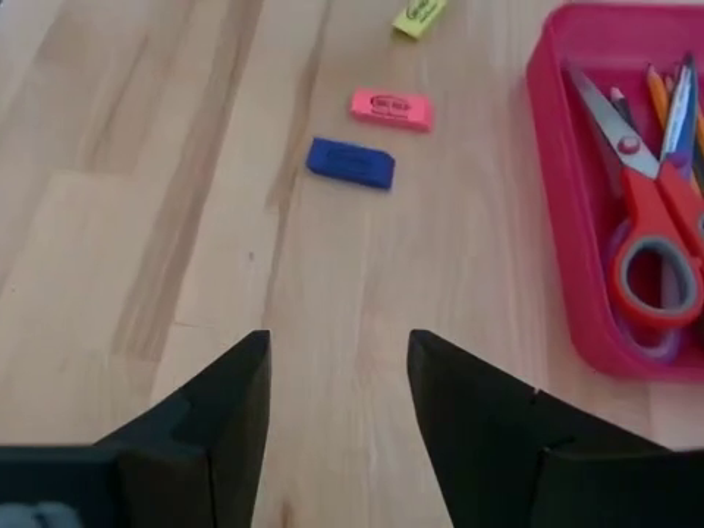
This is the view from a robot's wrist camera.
If the robot clears objects from left to right in the image, which does it pick first, the pink eraser or the red scissors?
A) the pink eraser
B) the red scissors
=> A)
If the arms must not cross, with one working from the image's left and the other from its right, which object goes to the left arm, the red scissors or the pink eraser?
A) the pink eraser
B) the red scissors
=> A)
